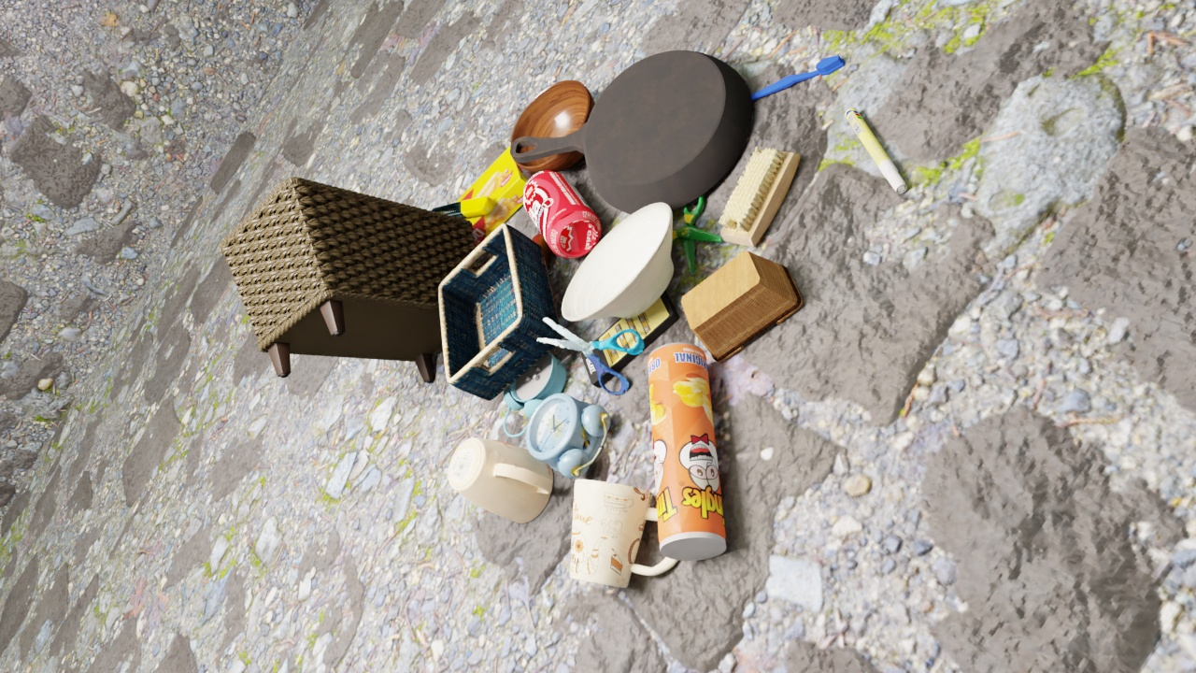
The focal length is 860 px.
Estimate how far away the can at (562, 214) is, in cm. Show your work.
Opposite edges: (528, 179), (590, 251)
True size across the view ≈ 13.0 cm
Apparent size = √((590 - 528)² + (251 - 179)²) = 95 px
Distance = focal length · true size / apparent size = 860 · 13.0 / 95 = 117.7 cm
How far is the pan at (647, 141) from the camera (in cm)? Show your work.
Opposite edges: (522, 162), (701, 52)
True size across the view ≈ 27.1 cm
Apparent size = √((701 - 522)² + (162 - 52)²) = 210 px
Distance = focal length · true size / apparent size = 860 · 27.1 / 210 = 111.0 cm
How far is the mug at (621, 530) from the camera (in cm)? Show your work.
Opposite edges: (623, 484), (623, 588)
True size across the view ≈ 10.4 cm
Apparent size = 588 - 484 = 104 px
Distance = focal length · true size / apparent size = 860 · 10.4 / 104 = 86.0 cm
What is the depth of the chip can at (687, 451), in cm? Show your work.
Opposite edges: (673, 343), (694, 561)
True size across the view ≈ 21.7 cm
Apparent size = √((694 - 673)² + (561 - 343)²) = 219 px
Distance = focal length · true size / apparent size = 860 · 21.7 / 219 = 85.2 cm
